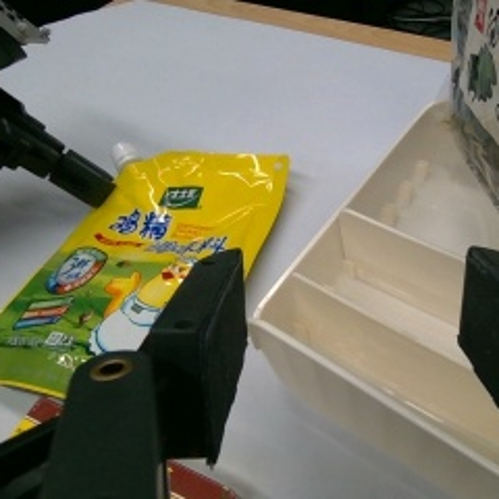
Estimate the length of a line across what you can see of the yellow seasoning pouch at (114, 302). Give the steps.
Actual size ≈ 20.6 cm
Opposite edges: (38, 391), (241, 155)
Size in pixels = √((241 - 38)² + (391 - 155)²) = 311 px
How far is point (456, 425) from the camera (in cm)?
21.9
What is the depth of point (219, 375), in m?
0.077
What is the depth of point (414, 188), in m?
0.320
